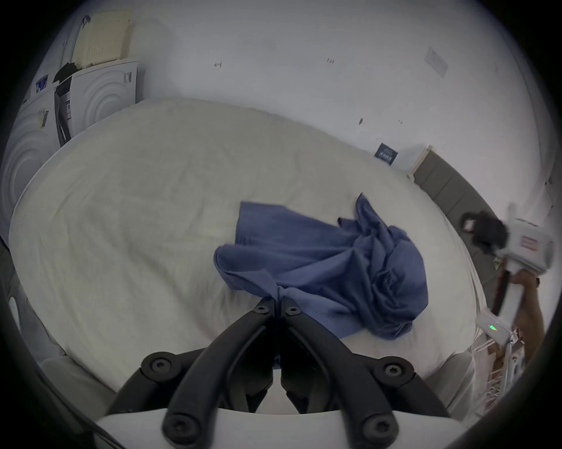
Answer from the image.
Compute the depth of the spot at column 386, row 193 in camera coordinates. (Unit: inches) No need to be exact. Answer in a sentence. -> The camera is 22 in from the spot at column 386, row 193.
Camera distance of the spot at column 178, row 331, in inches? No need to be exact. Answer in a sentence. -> That's 5 in.
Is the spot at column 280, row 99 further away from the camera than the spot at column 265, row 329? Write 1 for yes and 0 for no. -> 1
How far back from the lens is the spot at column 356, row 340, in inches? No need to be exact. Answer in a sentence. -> I'd estimate 7 in.
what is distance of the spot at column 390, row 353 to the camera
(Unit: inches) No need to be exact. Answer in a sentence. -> It's 7 in away.
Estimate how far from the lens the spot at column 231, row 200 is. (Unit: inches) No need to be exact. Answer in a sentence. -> It's 11 in away.
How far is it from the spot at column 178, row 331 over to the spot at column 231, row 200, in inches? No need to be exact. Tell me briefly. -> roughly 9 in
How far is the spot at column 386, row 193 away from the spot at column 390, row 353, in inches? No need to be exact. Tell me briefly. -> Somewhere around 21 in.
